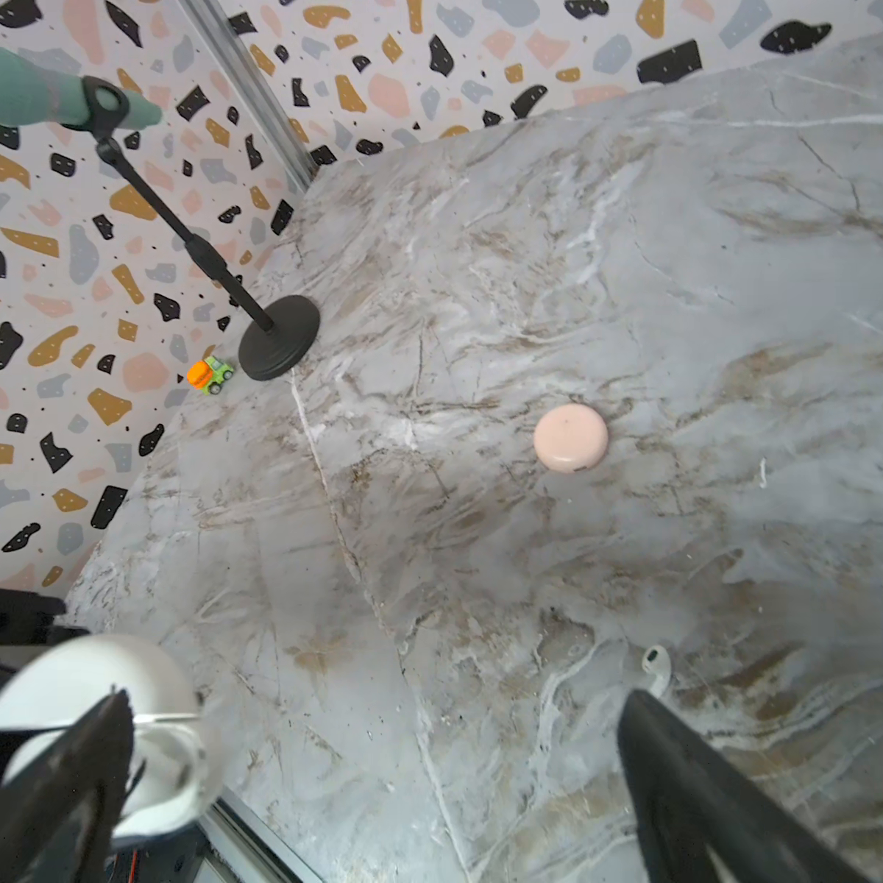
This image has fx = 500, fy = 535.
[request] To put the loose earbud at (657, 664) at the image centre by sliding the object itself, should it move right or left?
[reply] Left
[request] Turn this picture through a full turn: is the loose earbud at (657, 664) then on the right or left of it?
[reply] Right
